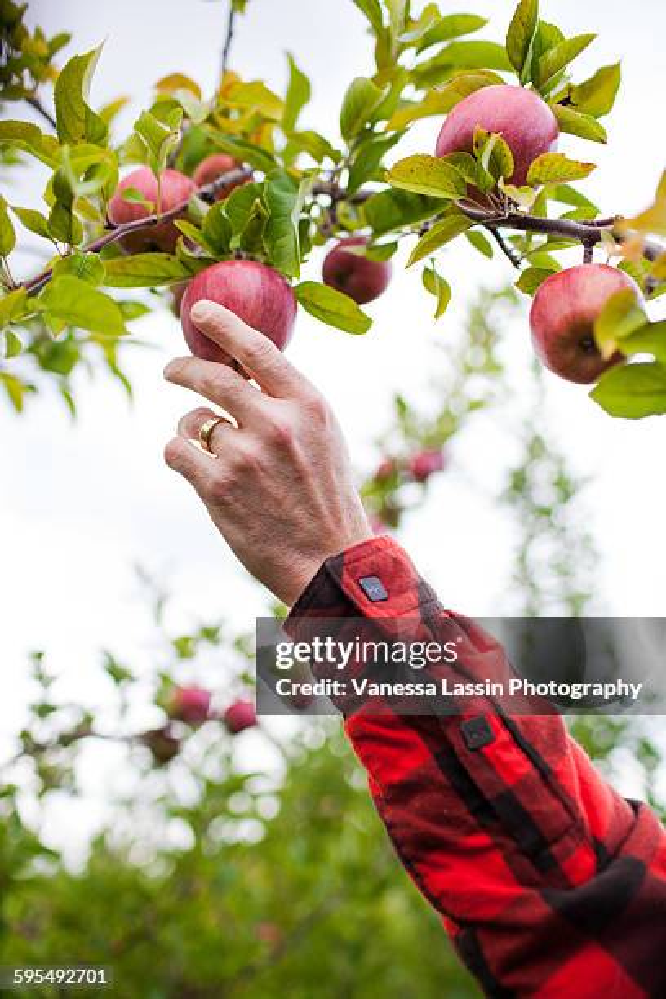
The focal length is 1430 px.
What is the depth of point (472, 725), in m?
0.814
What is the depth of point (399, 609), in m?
0.848
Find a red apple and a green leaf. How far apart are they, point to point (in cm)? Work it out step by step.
Red apple: at (503, 119), depth ≈ 89.2 cm
Green leaf: at (441, 98), depth ≈ 96.6 cm
Gap in the image plane ≈ 4.7 cm
Depth gap = 96.6 - 89.2 = 7.4 cm
Distance = √(gap in the image plane² + depth gap²) = √(4.7² + 7.4²) = 8.8 cm
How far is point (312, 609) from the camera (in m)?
0.848
